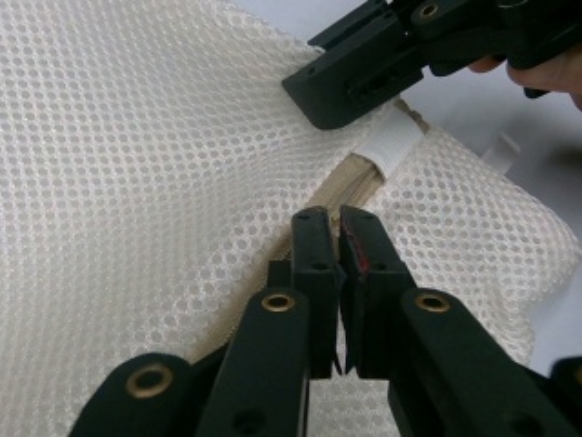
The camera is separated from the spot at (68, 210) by 13.5 cm.
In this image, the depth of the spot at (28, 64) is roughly 14.0 cm.
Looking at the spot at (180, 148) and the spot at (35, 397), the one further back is the spot at (180, 148).
